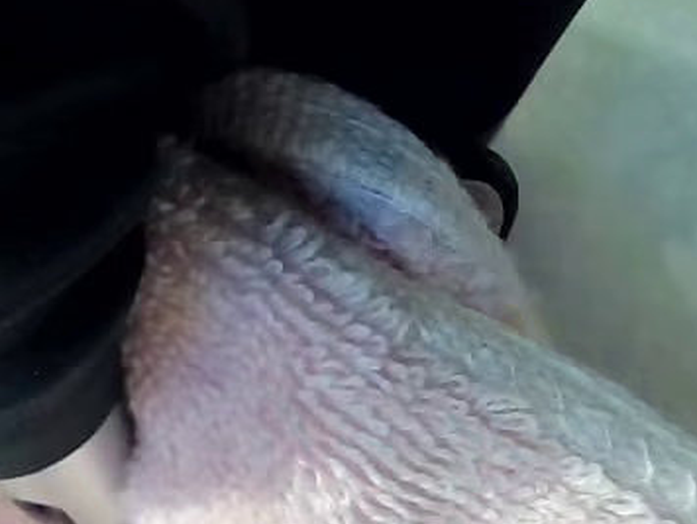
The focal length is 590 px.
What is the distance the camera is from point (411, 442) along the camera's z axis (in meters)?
0.06

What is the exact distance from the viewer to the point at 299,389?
6.1 cm

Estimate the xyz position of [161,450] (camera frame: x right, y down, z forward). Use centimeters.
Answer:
(-2.3, 2.4, 7.0)

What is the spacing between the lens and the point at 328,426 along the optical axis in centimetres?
5.9

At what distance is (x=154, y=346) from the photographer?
0.07m

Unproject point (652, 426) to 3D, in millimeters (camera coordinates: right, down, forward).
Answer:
(28, 16, 60)

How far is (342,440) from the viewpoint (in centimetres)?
6.0

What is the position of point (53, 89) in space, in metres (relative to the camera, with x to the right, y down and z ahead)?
(-0.020, -0.012, 0.040)

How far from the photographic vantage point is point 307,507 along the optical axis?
0.203ft

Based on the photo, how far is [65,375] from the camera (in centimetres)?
5.5

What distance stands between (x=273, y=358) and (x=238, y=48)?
0.102ft

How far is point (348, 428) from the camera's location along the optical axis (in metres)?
0.06

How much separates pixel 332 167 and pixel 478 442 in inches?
1.27

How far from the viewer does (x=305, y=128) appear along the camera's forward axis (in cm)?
6.7

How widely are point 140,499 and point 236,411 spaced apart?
0.88 inches
